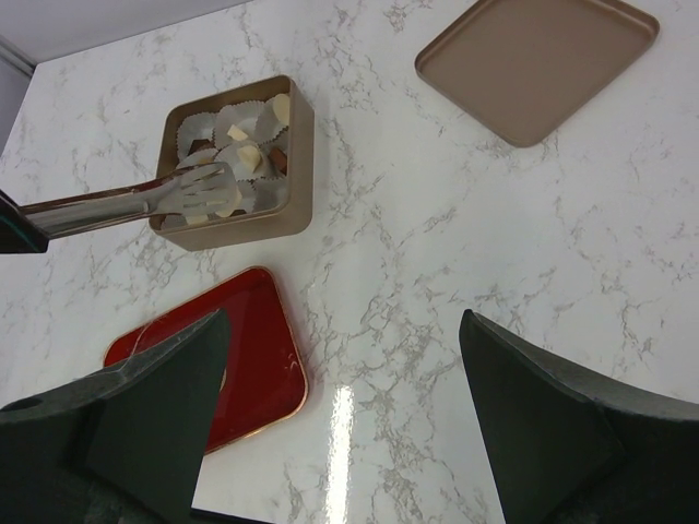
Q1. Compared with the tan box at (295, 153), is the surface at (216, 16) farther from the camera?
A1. yes

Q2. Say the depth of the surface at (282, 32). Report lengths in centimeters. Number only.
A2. 62

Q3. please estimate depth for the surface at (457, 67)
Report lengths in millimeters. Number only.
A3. 493

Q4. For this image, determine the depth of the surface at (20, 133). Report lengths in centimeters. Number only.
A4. 77

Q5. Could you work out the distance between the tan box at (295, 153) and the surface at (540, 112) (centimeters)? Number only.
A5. 26

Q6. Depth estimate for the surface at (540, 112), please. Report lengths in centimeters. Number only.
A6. 44

